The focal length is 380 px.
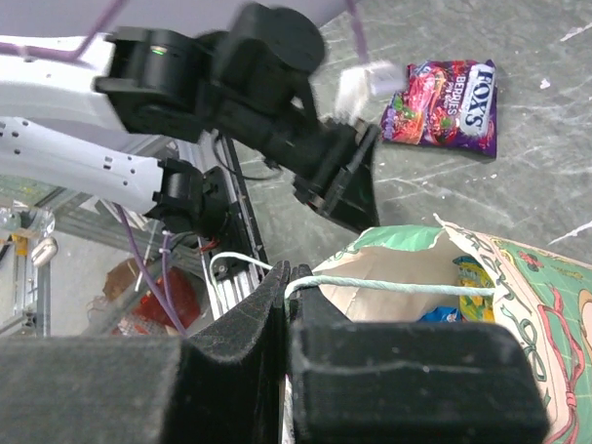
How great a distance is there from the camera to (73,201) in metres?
0.872

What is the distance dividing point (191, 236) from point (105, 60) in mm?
369

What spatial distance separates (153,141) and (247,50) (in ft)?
1.885

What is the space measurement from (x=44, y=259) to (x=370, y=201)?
747 mm

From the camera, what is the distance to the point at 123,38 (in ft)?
1.006

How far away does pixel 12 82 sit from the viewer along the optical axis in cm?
29.4

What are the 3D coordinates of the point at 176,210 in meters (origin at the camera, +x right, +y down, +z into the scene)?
(-0.158, -0.015, 0.512)

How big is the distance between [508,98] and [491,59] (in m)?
0.069

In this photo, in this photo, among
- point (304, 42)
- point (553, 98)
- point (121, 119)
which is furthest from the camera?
point (553, 98)

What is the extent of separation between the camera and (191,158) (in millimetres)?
714

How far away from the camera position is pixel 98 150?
1.479ft

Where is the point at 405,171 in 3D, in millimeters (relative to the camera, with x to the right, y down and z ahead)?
(148, -69, 516)

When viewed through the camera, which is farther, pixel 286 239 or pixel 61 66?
pixel 286 239

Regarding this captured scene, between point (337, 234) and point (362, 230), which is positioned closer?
point (362, 230)

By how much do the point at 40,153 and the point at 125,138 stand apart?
1.372ft

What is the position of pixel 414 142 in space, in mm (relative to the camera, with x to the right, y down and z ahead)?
(158, -105, 507)

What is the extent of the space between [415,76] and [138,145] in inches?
22.33

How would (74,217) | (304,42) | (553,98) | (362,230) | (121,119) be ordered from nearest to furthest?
(304,42), (121,119), (362,230), (553,98), (74,217)

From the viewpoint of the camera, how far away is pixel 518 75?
0.486m

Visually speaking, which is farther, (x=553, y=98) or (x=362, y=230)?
(x=553, y=98)

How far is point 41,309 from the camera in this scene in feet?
2.630

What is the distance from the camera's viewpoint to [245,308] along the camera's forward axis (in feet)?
0.331

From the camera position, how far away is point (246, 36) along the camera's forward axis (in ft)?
0.861
